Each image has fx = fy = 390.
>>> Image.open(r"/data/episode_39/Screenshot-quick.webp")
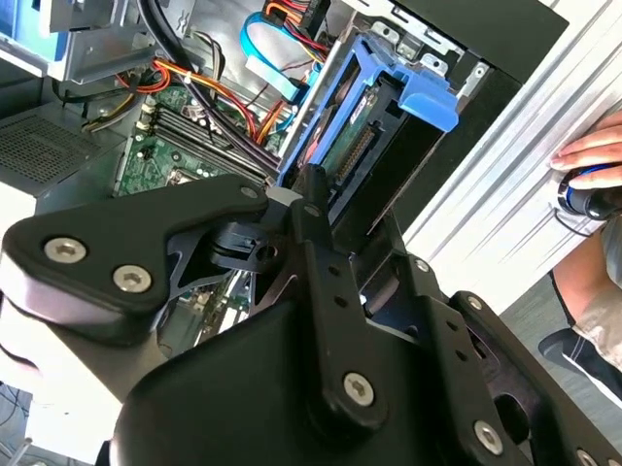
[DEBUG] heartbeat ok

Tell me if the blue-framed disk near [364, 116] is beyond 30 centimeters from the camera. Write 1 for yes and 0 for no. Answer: 0
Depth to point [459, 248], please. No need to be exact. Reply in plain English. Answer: Point [459, 248] is at a depth of 48 centimeters.
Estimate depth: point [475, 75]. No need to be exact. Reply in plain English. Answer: Along the camera's viewing axis, point [475, 75] is 22 centimeters out.
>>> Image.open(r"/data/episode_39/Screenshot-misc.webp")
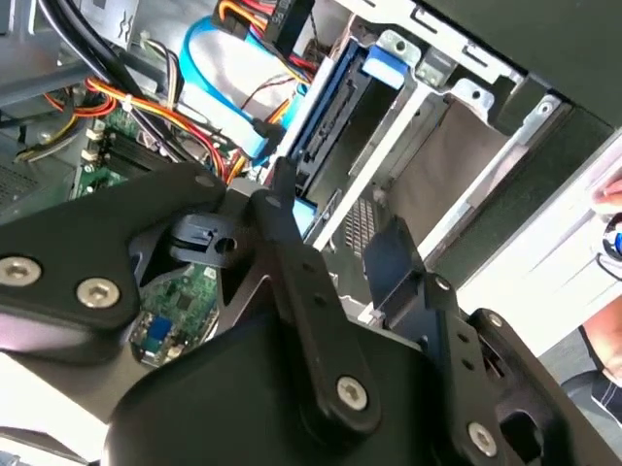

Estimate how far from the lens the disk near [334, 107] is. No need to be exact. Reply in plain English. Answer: The disk near [334, 107] appears at a camera distance of 17 centimeters.
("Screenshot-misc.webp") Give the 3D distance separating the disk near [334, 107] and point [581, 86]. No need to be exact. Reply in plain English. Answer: The distance of the disk near [334, 107] from point [581, 86] is about 9 centimeters.
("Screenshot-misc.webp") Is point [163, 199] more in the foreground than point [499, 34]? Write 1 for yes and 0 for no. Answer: 1
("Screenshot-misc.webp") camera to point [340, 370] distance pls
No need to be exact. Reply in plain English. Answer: Point [340, 370] sits 7 centimeters from the camera.
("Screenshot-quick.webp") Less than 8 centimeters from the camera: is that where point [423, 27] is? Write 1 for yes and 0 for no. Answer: 0
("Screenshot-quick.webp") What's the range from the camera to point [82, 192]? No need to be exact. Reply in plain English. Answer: Point [82, 192] sits 38 centimeters from the camera.
